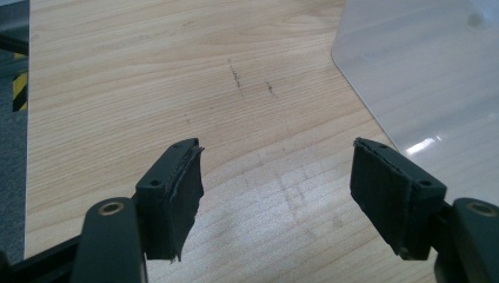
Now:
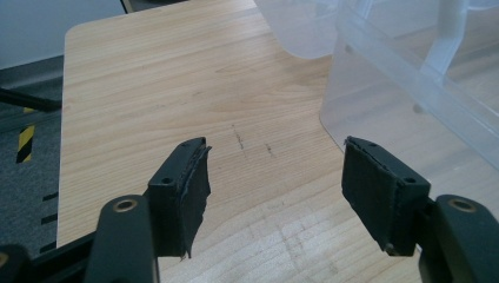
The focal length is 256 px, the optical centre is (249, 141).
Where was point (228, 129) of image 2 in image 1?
[224, 64]
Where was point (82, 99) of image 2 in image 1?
[53, 27]
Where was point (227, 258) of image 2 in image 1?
[217, 207]
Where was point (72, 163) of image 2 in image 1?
[42, 99]
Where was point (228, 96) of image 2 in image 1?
[225, 26]
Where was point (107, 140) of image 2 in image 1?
[83, 75]
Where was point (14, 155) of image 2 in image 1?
[10, 103]
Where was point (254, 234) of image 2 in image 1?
[249, 182]
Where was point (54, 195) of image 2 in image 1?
hidden
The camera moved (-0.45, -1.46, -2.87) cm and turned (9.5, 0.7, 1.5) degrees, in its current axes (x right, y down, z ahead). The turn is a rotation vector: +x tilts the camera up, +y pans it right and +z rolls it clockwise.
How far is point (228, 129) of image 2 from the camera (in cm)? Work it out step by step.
Same point in image 1: (224, 64)
Lens distortion: small
Corrected for the turn = (224, 64) rotated by (-9.5, -0.7, -1.5) degrees = (220, 109)
Parallax in y = 109 - 129 = -20 px
Pixels from centre = 109 - 141 = -32 px
Depth = (focal length * move down - pixels from centre * move ahead) / parallax = (256 * (-1.46) - (-32) * (-2.87)) / (-20) = (-373.76 - 91.84) / (-20) = -465.6 / (-20) = 23.3 cm
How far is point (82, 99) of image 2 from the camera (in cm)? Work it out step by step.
Same point in image 1: (53, 27)
Lens distortion: small
Corrected for the turn = (53, 27) rotated by (-9.5, -0.7, -1.5) degrees = (57, 79)
Parallax in x = 57 - 82 = -25 px
Pixels from centre = 57 - 249 = -192 px
Depth = (focal length * move right - pixels from centre * move ahead) / parallax = (256 * (-0.45) - (-192) * (-2.87)) / (-25) = (-115.2 - 551.04) / (-25) = -666.24 / (-25) = 26.6 cm
